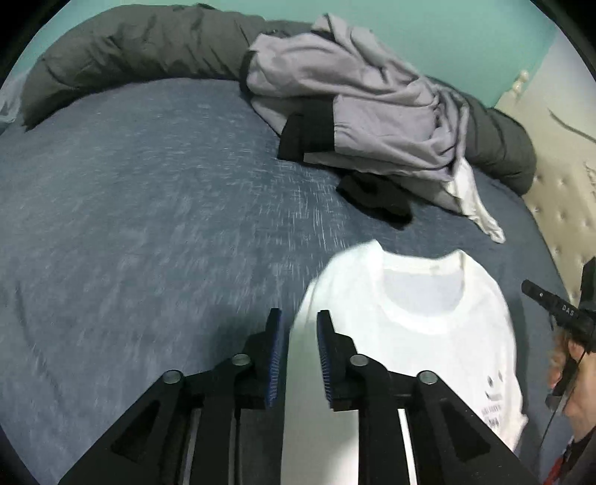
Prompt: The spot at pixel 336,356 or the spot at pixel 321,228: which one is farther away from the camera?
Response: the spot at pixel 321,228

Prompt: hey which is further back, the spot at pixel 455,303 or the spot at pixel 414,392
Response: the spot at pixel 455,303

Prompt: Depth reading at the spot at pixel 369,180?
Response: 27.4 centimetres

Prompt: What's the z-distance of the spot at pixel 249,204 from the camera?
Response: 23.9 centimetres

Prompt: How far is the spot at pixel 369,180 from the spot at pixel 249,204?
Response: 15.3 centimetres

Prompt: How far back from the lens is the spot at pixel 336,233?
Response: 25.6 centimetres

Prompt: how far between the spot at pixel 336,233 and the spot at pixel 321,228
Response: 1.8 centimetres

